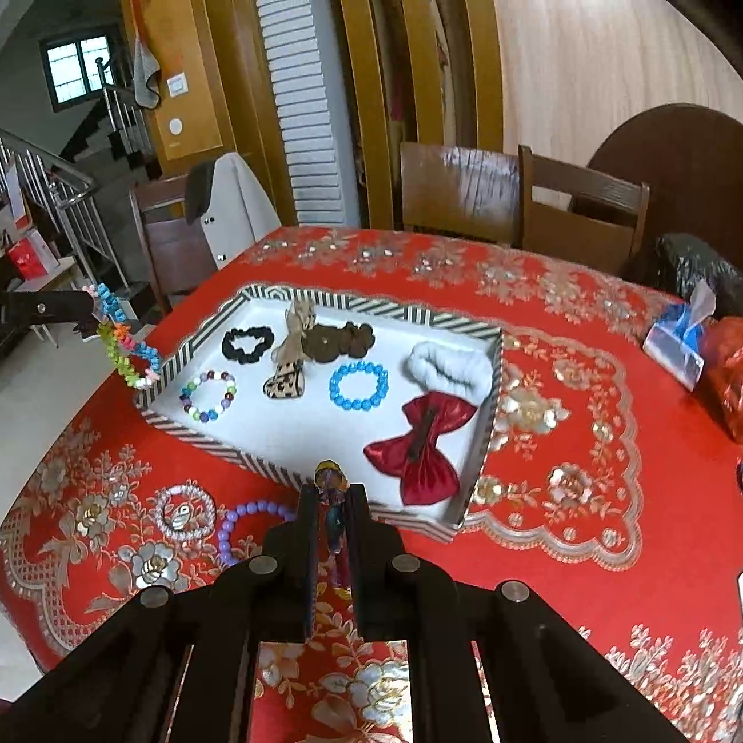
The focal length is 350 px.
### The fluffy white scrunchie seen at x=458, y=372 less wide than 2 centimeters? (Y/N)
N.

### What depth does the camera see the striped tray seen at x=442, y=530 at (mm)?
219 millimeters.

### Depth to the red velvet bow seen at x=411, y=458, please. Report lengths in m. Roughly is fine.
0.28 meters.

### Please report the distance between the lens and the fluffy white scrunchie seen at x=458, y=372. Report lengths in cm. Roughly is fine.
30 centimeters.

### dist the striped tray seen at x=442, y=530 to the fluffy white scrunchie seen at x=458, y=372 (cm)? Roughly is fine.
15 centimeters.

